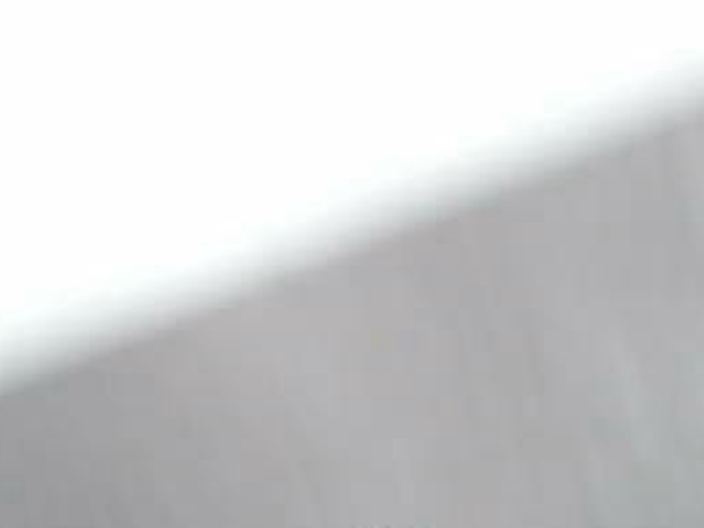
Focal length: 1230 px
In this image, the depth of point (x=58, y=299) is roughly 33.2 in.
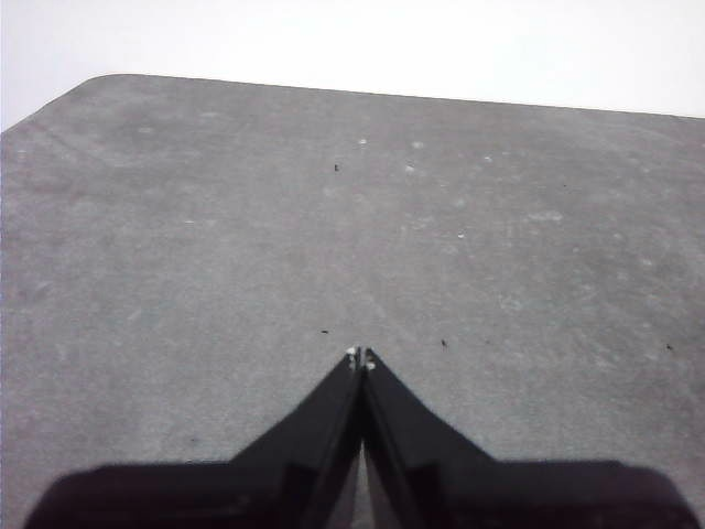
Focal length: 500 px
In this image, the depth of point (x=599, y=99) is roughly 29.2 in.
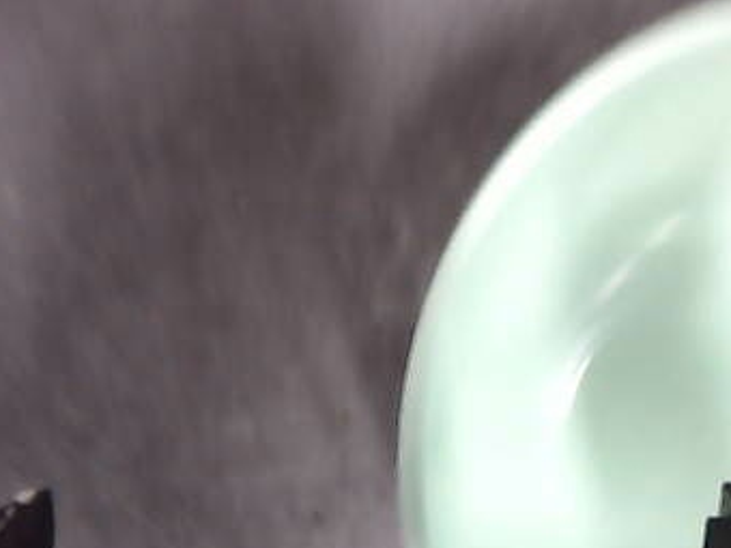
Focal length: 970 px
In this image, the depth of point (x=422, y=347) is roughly 5.2 in.
